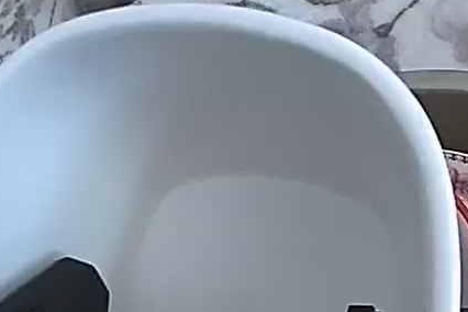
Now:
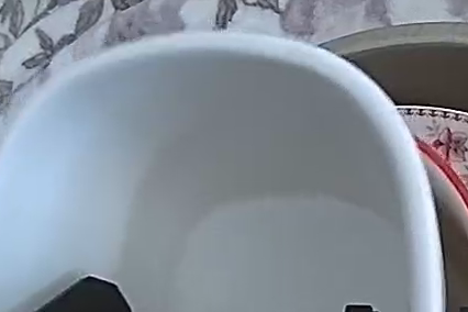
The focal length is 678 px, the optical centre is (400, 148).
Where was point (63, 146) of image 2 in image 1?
moved
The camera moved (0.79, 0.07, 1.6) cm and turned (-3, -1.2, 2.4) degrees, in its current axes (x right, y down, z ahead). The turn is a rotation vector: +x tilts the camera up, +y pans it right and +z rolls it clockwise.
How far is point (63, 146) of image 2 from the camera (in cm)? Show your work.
Match in image 1: it moved, so can't triangulate
Depth ~ 14.2 cm
